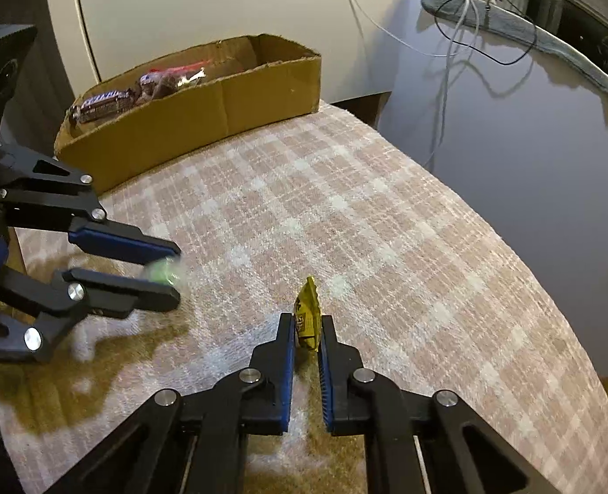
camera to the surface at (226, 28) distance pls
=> 29.7 centimetres
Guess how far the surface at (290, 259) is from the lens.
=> 15.8 centimetres
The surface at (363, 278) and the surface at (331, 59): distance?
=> 49.1 centimetres
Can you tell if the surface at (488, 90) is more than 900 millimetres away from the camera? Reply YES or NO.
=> NO
